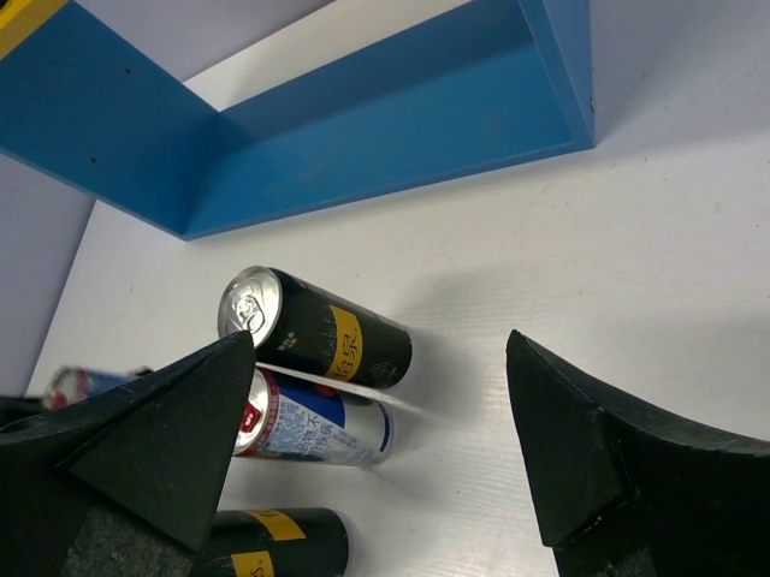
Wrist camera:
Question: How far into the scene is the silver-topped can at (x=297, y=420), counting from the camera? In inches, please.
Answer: It's about 10.9 inches away.

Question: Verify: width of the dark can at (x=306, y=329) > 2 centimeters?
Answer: yes

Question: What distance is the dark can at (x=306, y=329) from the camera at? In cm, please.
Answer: Estimated at 27.6 centimeters.

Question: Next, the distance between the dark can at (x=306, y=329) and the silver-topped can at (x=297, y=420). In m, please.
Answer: approx 0.053 meters

